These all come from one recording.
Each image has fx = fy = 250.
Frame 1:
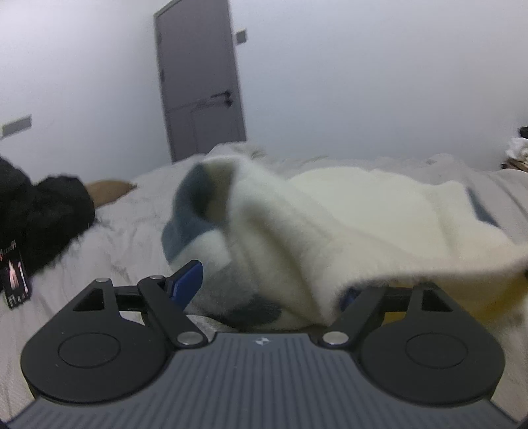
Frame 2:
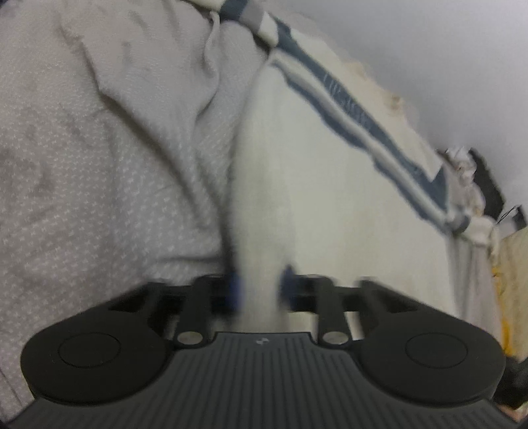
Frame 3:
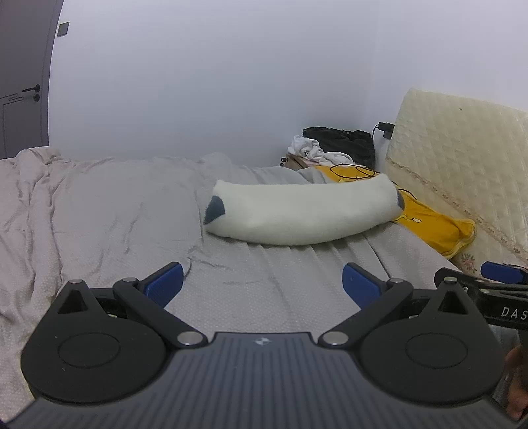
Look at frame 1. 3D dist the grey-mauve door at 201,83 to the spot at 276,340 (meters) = 2.111
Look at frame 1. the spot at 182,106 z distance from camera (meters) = 2.031
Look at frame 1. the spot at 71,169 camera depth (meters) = 1.624
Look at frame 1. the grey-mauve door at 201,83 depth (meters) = 1.818
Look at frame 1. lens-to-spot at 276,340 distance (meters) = 0.061
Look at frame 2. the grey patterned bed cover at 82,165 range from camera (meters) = 0.131
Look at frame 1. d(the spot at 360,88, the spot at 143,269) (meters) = 1.298
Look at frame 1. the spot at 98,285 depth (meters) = 0.080
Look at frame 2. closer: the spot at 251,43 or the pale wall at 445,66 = spot at 251,43
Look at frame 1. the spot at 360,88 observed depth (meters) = 1.150
